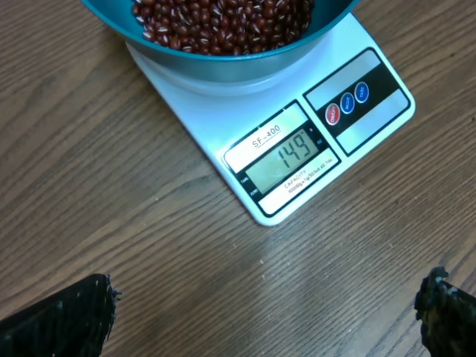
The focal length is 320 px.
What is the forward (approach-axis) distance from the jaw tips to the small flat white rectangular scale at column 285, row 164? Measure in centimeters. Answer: 13.7 centimeters
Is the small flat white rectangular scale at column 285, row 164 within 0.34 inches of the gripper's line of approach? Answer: no
